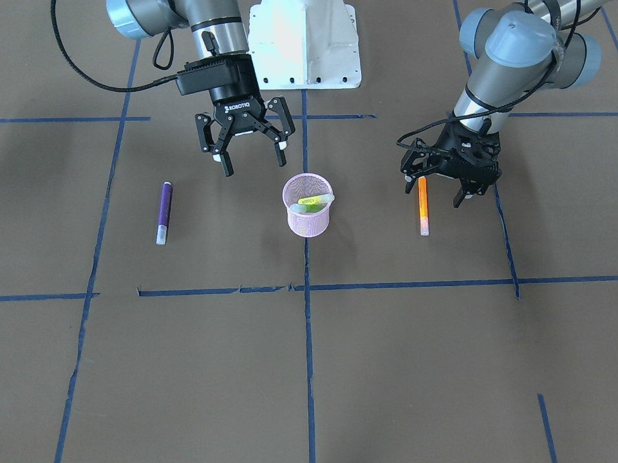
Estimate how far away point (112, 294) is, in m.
0.81
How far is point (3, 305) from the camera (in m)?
0.80
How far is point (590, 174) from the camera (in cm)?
96.7
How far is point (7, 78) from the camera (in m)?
1.01
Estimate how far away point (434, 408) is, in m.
0.76
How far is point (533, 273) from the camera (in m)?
0.87
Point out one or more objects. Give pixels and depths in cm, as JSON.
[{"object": "orange highlighter pen", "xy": [422, 181], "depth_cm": 93.0}, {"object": "yellow highlighter pen", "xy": [313, 200], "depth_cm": 83.6}, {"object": "purple highlighter pen", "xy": [165, 204], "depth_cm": 88.1}, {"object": "pink mesh pen holder", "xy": [299, 186], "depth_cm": 86.0}]
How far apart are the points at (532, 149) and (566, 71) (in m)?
0.39
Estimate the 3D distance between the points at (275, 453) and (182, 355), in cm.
23.0
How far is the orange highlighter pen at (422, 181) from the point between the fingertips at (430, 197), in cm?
13.9
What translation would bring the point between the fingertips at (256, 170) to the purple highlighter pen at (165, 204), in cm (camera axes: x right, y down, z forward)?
-20.9, 4.5, 16.1
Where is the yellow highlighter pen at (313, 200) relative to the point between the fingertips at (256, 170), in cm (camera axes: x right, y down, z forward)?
8.5, 4.0, 11.7
